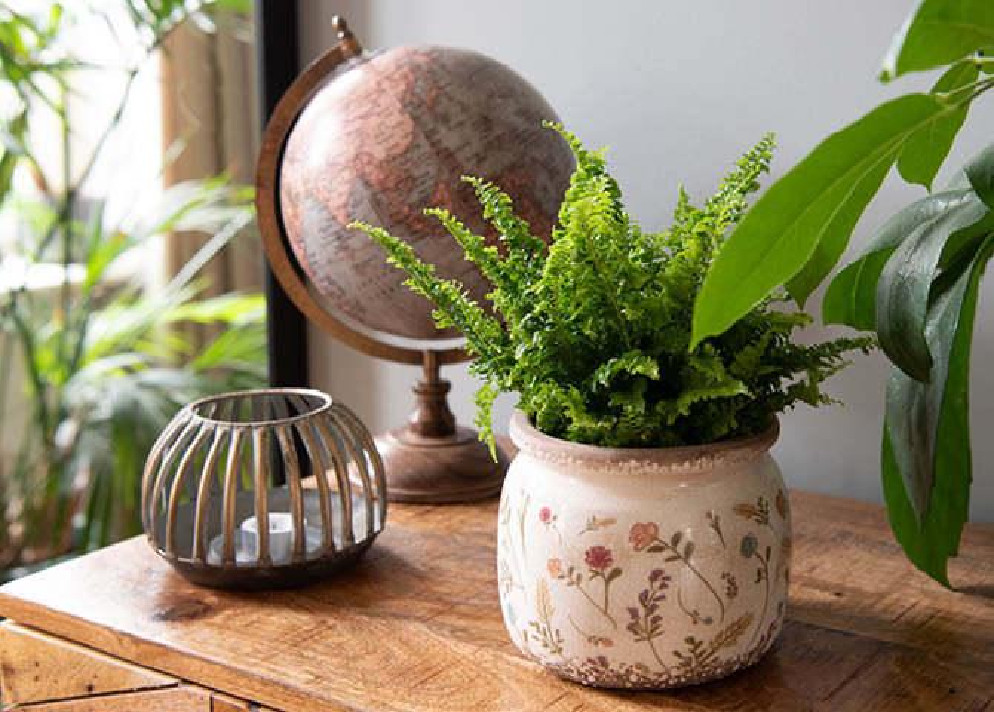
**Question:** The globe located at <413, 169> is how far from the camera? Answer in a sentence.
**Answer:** I'd say 121.5 cm.

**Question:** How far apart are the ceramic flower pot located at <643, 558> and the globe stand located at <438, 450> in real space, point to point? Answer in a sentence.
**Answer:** They're about 39.9 cm apart.

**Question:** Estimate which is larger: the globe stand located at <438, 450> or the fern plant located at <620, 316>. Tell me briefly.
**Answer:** Looks like the fern plant.

